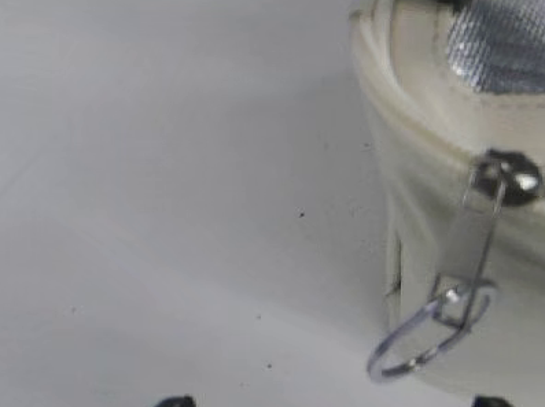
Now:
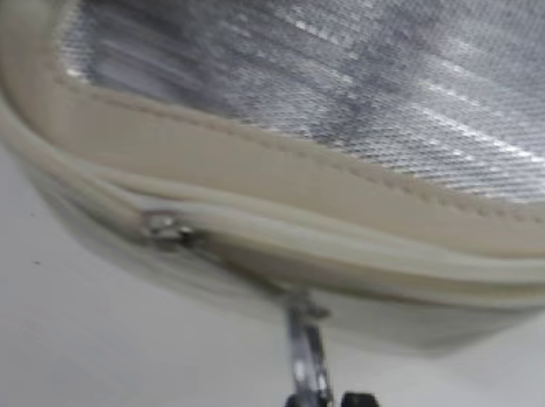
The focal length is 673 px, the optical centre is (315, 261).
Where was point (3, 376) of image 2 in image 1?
out of view
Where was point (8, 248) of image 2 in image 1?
[233, 342]
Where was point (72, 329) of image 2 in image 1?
out of view
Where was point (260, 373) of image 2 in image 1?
out of view
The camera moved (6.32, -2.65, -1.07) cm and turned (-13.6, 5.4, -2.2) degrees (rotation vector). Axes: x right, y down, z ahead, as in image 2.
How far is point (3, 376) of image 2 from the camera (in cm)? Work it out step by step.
In image 1: out of view, so can't triangulate
Depth ≈ 25.2 cm
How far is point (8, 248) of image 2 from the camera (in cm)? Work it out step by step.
In image 1: (233, 342)
Lens distortion: small
With the camera's turn undone = (233, 342) rotated by (13.6, -5.4, 2.2) degrees = (167, 177)
Parallax in x = 167 − 8 = 159 px
Pixels from centre = 167 − 315 = -148 px
Depth = (focal length × move right − pixels from centre × move ahead) ÷ parallax = (673 × 6.32 − (-148) × (-1.07)) ÷ 159 = (4253.36 − 158.36) ÷ 159 = 4095 ÷ 159 = 25.8 cm
